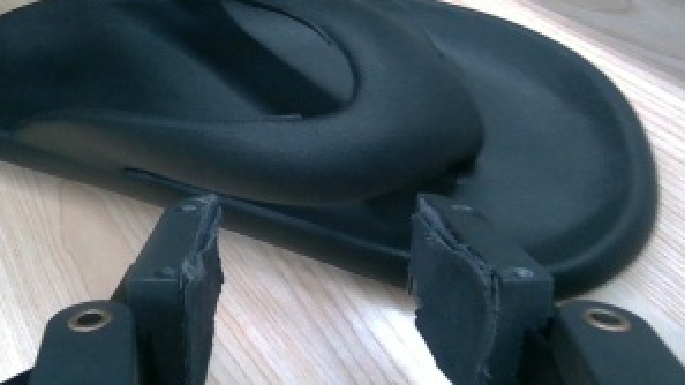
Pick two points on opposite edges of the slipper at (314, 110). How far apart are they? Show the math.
Physical size ≈ 26.7 cm
Endpoints: (2, 17), (653, 212)
Size in the image = √((653 - 2)² + (212 - 17)²) = 680 px
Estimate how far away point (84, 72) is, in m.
0.203
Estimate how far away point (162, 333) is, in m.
0.072
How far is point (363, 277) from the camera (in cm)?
16.8
